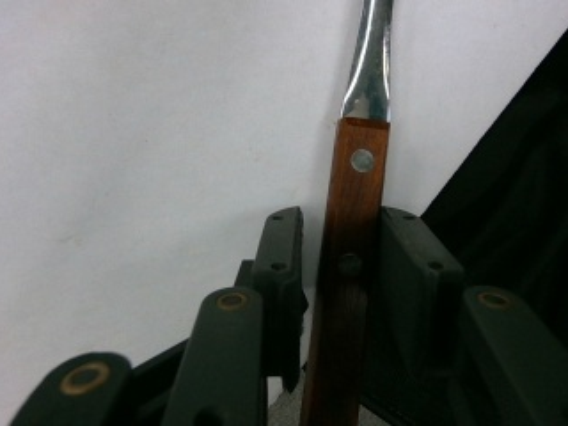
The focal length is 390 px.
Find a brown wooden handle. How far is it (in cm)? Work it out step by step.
Position in the image: (357, 178)
Edges: (319, 270), (372, 276)
Size in pixels = sqrt((372 - 319)**2 + (276 - 270)**2) = 53 px
True size ~ 1.3 cm
Depth = focal length * true size / size in pixels = 390 * 1.3 / 53 = 9.6 cm
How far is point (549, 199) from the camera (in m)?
0.163
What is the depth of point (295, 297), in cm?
7.0
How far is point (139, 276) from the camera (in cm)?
10.9
